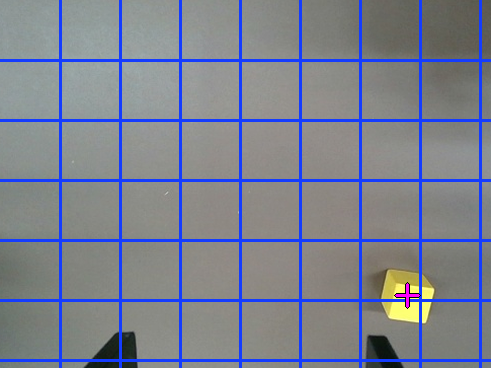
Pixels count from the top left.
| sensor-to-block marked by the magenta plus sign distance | 491 millimetres |
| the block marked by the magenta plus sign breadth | 64 millimetres |
